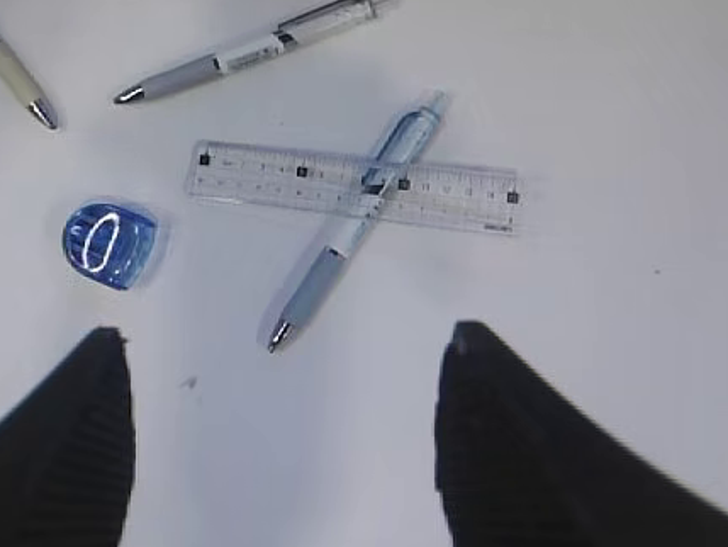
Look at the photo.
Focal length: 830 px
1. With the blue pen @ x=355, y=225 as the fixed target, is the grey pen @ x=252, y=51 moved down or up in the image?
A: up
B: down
B: down
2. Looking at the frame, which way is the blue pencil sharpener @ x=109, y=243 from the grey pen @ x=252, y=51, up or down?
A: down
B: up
A: down
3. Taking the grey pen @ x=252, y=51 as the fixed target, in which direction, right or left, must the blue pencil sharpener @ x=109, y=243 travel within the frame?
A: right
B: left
A: right
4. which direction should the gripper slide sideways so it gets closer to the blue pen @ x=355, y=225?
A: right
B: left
A: right
